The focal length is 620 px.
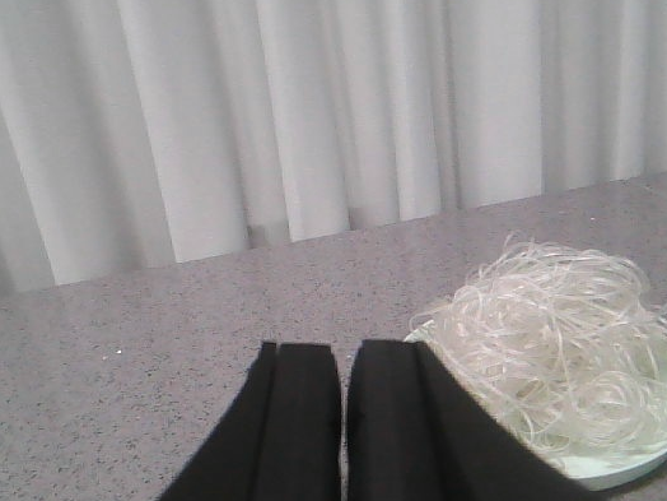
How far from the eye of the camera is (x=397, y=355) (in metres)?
0.111

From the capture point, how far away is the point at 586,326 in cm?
34.6

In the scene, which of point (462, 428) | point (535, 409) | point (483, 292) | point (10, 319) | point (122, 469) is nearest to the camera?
point (462, 428)

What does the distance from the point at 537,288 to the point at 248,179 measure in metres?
0.433

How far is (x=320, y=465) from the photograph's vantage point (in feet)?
0.266

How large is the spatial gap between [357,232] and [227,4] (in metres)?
0.276

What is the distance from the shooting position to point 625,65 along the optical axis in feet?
2.281

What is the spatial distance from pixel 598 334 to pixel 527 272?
58mm

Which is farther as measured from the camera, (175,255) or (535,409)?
(175,255)

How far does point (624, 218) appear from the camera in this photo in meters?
0.635

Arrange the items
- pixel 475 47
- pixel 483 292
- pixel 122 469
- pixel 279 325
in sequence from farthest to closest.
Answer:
pixel 475 47 → pixel 279 325 → pixel 122 469 → pixel 483 292

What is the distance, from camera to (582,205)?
2.231ft

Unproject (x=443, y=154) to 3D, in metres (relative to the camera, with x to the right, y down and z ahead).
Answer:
(0.130, -0.113, 0.734)

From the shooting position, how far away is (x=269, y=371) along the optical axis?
0.339ft

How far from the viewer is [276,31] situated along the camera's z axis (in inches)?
24.78

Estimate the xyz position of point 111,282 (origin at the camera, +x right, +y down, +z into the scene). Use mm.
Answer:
(-238, 34, 679)

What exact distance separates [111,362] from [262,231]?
276 millimetres

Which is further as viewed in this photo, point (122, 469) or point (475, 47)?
point (475, 47)

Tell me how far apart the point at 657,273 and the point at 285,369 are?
1.636ft

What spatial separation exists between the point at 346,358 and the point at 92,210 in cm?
37.0

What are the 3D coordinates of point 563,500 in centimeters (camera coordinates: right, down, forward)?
(2.5, 2.7, 6.8)

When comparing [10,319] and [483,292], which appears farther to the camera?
[10,319]

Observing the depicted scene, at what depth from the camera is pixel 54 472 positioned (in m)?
0.403
